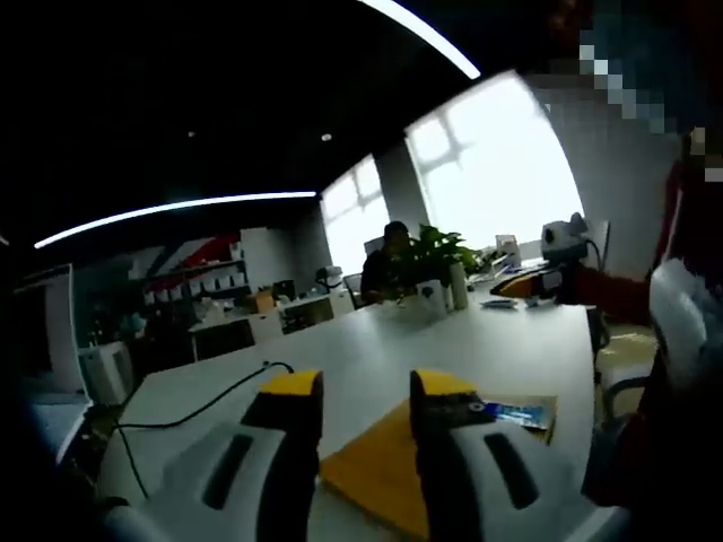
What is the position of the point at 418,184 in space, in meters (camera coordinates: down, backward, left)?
(-1.114, -2.953, -0.665)

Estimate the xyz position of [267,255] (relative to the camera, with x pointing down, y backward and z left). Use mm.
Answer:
(-315, -5378, 2455)

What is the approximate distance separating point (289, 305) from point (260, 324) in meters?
0.62

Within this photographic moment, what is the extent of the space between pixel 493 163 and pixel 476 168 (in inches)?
8.91

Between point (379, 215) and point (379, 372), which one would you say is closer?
point (379, 372)

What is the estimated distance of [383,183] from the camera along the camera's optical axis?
3408mm

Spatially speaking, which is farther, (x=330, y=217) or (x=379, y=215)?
(x=330, y=217)

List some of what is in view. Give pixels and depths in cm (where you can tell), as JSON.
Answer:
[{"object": "small board", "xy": [379, 474]}, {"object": "white table", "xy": [373, 350], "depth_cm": 65.9}, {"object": "toothpaste", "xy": [514, 409], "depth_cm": 20.2}]

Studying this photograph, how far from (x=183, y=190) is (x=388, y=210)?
355.5 cm

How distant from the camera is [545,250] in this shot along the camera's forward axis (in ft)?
0.98

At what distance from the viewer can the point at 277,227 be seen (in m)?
5.69

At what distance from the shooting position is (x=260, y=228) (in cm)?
542.3

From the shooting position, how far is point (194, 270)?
416.8 centimetres

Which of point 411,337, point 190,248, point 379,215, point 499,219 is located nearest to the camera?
point 411,337

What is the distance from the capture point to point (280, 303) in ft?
11.40

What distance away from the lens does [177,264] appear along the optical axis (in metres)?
3.96

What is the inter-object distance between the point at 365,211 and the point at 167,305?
4.35m

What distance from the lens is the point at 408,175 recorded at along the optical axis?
3.04 metres
